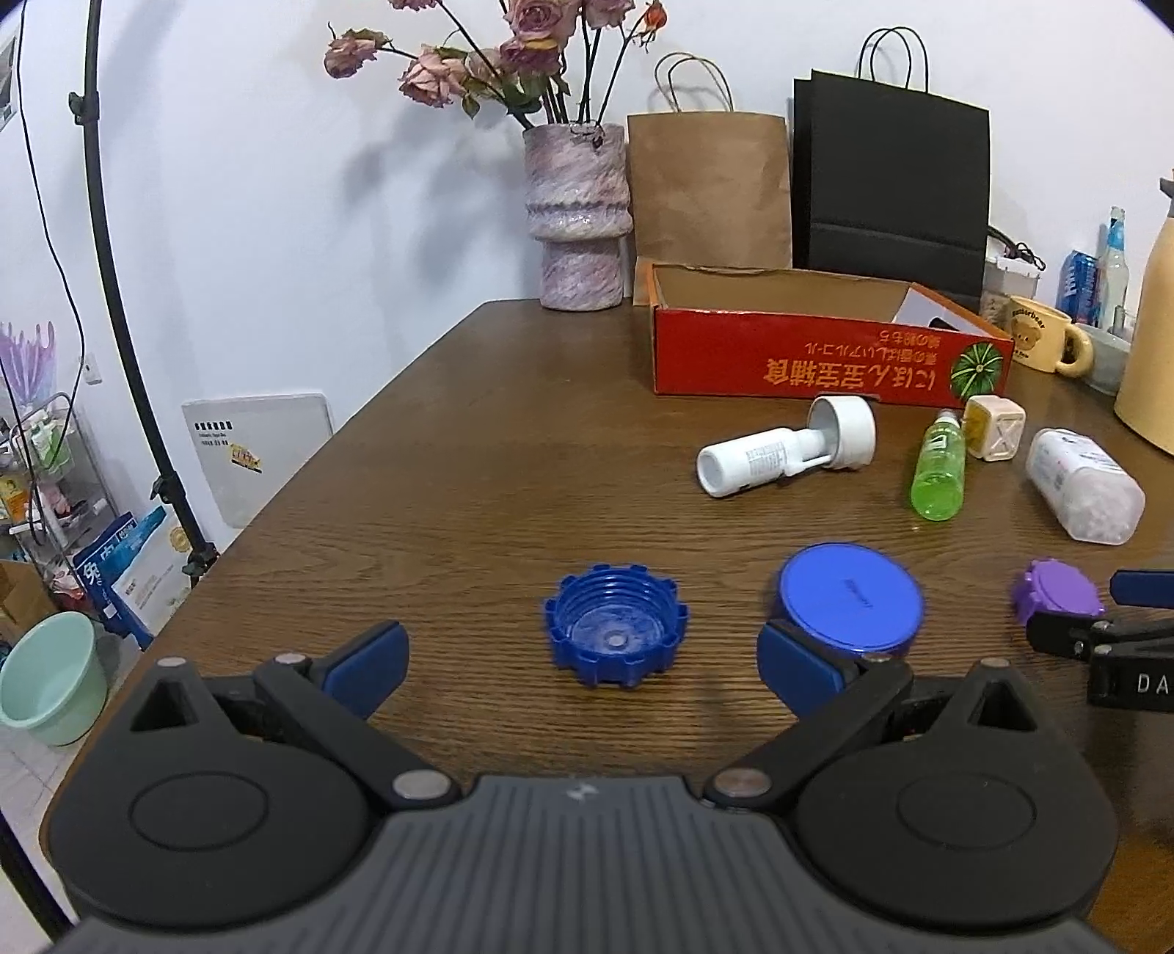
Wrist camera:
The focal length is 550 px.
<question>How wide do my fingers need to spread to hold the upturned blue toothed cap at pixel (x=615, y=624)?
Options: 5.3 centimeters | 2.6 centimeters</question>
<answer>5.3 centimeters</answer>
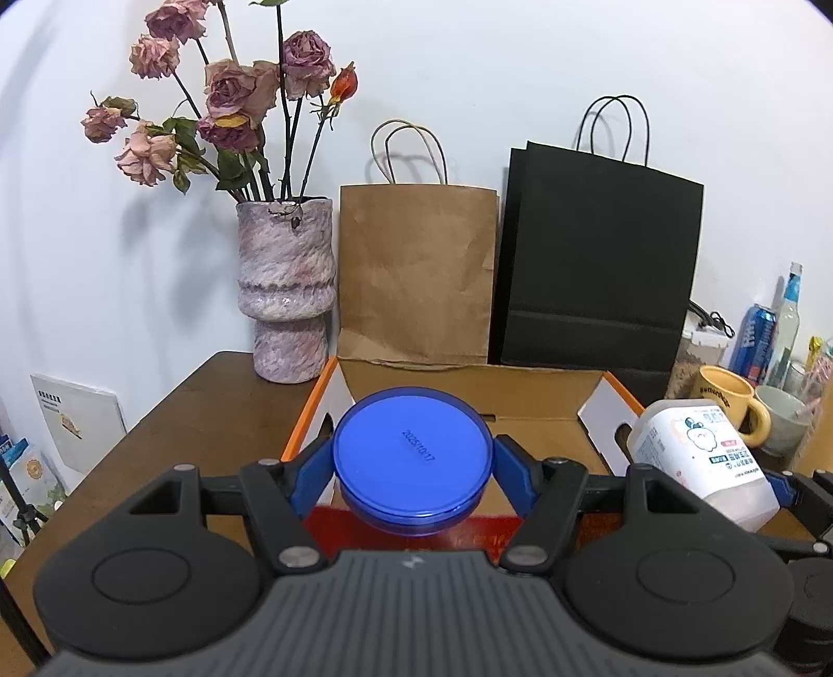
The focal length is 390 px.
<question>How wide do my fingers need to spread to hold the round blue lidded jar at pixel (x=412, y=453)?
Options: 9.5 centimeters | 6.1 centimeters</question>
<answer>6.1 centimeters</answer>
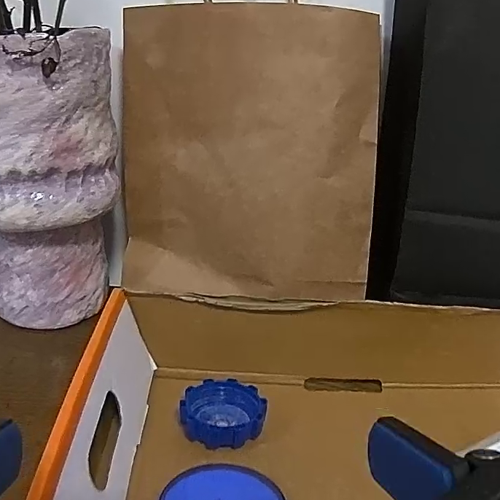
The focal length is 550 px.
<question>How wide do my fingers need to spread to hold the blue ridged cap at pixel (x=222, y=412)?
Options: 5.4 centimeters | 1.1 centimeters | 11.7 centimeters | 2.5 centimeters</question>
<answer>5.4 centimeters</answer>
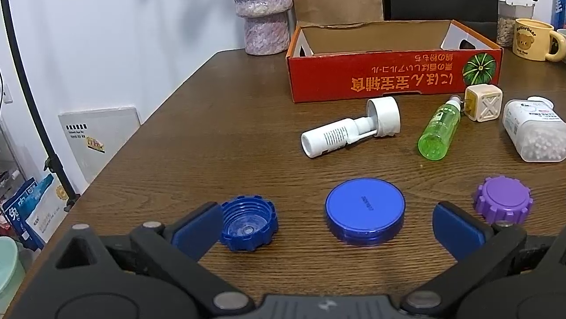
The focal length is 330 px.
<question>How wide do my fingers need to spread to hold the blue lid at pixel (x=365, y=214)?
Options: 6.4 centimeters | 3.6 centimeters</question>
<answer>6.4 centimeters</answer>
